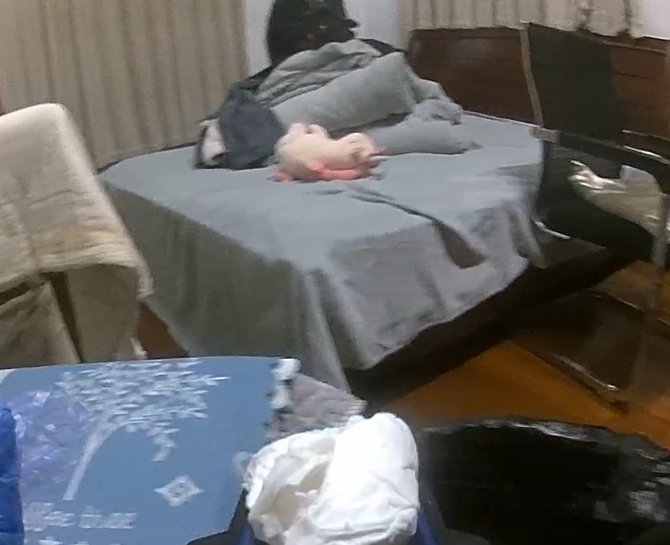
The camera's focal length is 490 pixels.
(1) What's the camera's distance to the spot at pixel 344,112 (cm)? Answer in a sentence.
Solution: The spot at pixel 344,112 is at a depth of 166.8 cm.
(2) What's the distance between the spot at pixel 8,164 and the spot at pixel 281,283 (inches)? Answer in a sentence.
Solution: The distance from the spot at pixel 8,164 to the spot at pixel 281,283 is 21.0 in.
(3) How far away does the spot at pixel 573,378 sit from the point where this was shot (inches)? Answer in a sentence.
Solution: The distance from the camera to the spot at pixel 573,378 is 47.5 in.
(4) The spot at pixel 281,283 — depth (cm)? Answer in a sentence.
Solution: The spot at pixel 281,283 has a depth from the camera of 90.9 cm.
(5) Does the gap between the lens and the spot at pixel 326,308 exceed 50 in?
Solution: No.
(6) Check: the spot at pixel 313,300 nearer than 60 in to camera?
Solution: Yes.
